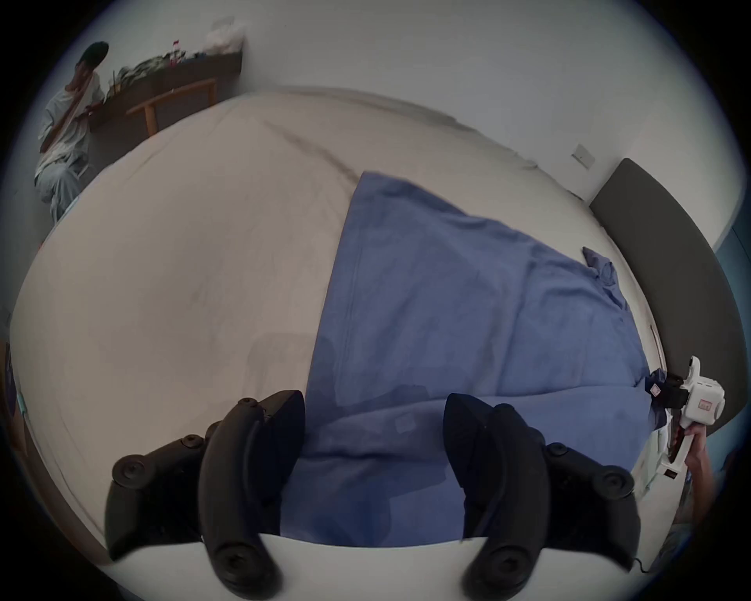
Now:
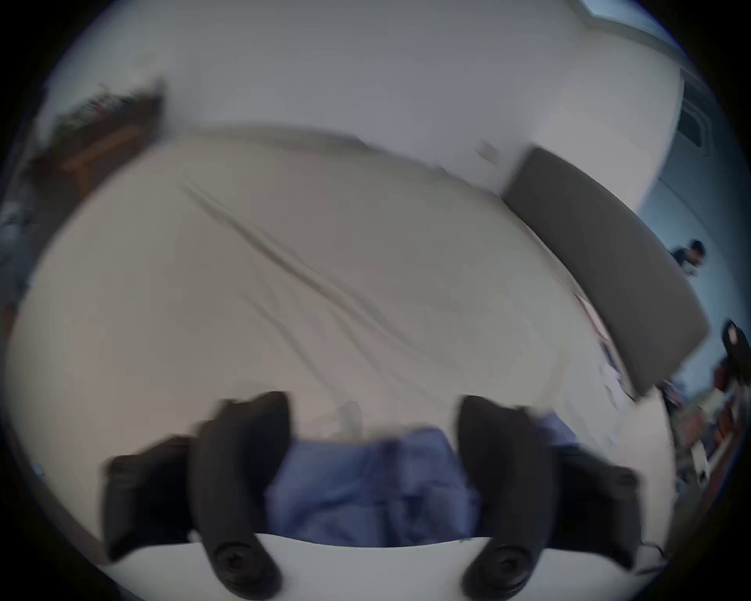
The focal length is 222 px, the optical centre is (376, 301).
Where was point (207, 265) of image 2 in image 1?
[282, 190]
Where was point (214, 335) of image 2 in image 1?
[275, 275]
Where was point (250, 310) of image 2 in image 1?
[337, 250]
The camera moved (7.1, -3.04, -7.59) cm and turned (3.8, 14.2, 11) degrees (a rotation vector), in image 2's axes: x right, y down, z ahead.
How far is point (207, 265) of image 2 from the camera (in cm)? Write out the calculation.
In image 1: (282, 190)
Lens distortion: too large to triangulate
Depth by eye ≈ 25.6 cm
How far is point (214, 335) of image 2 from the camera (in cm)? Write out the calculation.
In image 1: (275, 275)
Lens distortion: too large to triangulate
Depth by eye ≈ 20.9 cm
